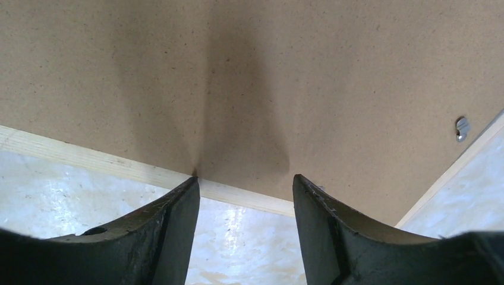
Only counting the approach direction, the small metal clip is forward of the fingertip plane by 4.2 cm.
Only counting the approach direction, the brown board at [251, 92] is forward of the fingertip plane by 2.4 cm.
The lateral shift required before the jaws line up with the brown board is 0.3 cm right.
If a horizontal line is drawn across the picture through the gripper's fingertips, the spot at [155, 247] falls below it.
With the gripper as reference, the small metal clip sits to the right.
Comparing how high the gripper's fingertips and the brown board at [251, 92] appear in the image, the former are lower.
